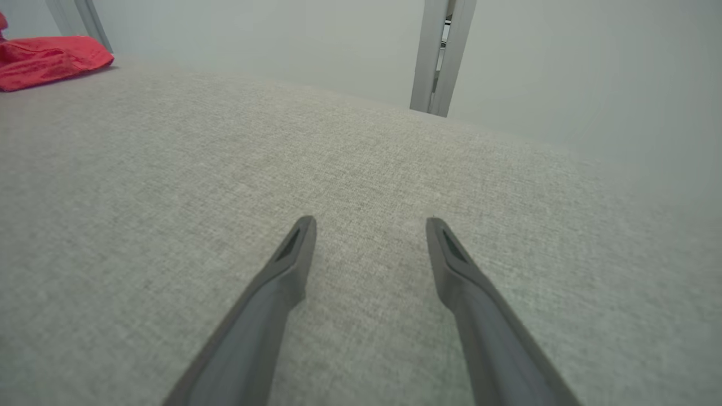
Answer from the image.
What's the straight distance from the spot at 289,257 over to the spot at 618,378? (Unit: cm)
The spot at 289,257 and the spot at 618,378 are 10.6 cm apart.

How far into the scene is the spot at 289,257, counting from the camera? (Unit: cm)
The spot at 289,257 has a depth from the camera of 8.5 cm.

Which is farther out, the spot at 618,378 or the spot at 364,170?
Depth comparison of the spot at 618,378 and the spot at 364,170: the farther is the spot at 364,170.

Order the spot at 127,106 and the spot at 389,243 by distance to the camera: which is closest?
Out of the spot at 127,106 and the spot at 389,243, closest to the camera is the spot at 389,243.

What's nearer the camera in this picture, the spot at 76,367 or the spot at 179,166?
The nearer to the camera, of the spot at 76,367 and the spot at 179,166, is the spot at 76,367.

